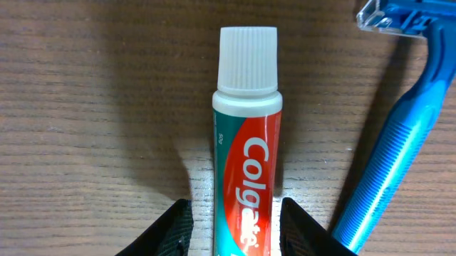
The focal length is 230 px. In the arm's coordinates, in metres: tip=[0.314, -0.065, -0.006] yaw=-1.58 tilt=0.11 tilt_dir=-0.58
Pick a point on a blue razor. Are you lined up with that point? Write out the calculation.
Blue razor: pixel (410, 18)
Going straight down, the gripper lands at: (227, 209)
Offset right in the picture ≈ 0.054 m
Offset up in the picture ≈ 0.073 m
Picture right, in the arm's axes = (cos(yaw), sin(yaw)) = (cos(-1.58), sin(-1.58)) = (-0.009, -1.000)
Picture up, in the arm's axes = (-sin(yaw), cos(yaw)) = (1.000, -0.009)
Move = offset right * picture right + offset up * picture up = 0.054 * (-0.009, -1.000) + 0.073 * (1.000, -0.009) = (0.073, -0.055) m
Goal = tip + move = (0.314, -0.065) + (0.073, -0.055) = (0.387, -0.120) m
Distance to move = sqrt(0.073^2 + (-0.055)^2) = 0.091 m
Lined up (within 0.02 m)? 0.091 >= 0.02, so no
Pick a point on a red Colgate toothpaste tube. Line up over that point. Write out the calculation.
Red Colgate toothpaste tube: pixel (247, 97)
Going straight down, the gripper lands at: (227, 209)
Offset right in the picture ≈ 0.005 m
Offset up in the picture ≈ 0.050 m
Picture right, in the arm's axes = (cos(yaw), sin(yaw)) = (cos(-1.58), sin(-1.58)) = (-0.009, -1.000)
Picture up, in the arm's axes = (-sin(yaw), cos(yaw)) = (1.000, -0.009)
Move = offset right * picture right + offset up * picture up = 0.005 * (-0.009, -1.000) + 0.050 * (1.000, -0.009) = (0.050, -0.005) m
Goal = tip + move = (0.314, -0.065) + (0.050, -0.005) = (0.364, -0.070) m
Distance to move = sqrt(0.050^2 + (-0.005)^2) = 0.050 m
Already lined up (within 0.02 m)? 0.050 >= 0.02, so no
